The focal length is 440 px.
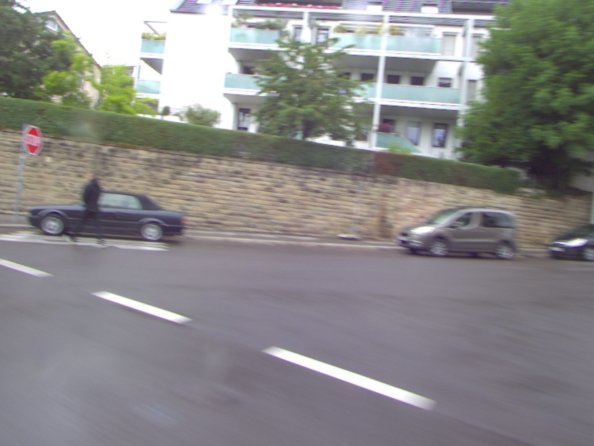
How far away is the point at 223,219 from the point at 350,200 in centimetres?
562

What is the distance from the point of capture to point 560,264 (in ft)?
51.4

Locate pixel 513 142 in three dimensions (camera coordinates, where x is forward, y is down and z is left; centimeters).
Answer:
(2174, -382, -1064)

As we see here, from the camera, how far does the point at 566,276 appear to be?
12448 millimetres

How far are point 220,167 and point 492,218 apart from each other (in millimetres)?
10595

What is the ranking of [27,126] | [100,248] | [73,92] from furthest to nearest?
[73,92] → [27,126] → [100,248]

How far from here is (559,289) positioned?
10.6 meters

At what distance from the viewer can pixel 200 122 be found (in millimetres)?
19422

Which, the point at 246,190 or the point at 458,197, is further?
the point at 458,197

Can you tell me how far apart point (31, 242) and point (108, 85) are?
35.4ft

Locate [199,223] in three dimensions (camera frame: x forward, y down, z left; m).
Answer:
(17.99, 0.03, 3.93)

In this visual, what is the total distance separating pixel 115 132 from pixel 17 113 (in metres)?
3.43

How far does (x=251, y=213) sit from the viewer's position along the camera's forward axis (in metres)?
18.5

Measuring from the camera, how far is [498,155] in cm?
2209

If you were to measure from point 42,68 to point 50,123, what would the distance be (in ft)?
9.68

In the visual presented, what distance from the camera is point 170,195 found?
1768cm

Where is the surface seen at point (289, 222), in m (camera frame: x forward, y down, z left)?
(18.89, -0.01, 0.31)

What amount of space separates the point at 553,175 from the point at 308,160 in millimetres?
14062

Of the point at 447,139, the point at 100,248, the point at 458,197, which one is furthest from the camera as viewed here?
the point at 447,139

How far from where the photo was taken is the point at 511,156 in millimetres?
21788

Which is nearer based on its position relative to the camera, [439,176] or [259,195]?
[259,195]

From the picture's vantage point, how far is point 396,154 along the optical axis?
72.6 feet

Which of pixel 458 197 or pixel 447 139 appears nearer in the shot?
pixel 458 197
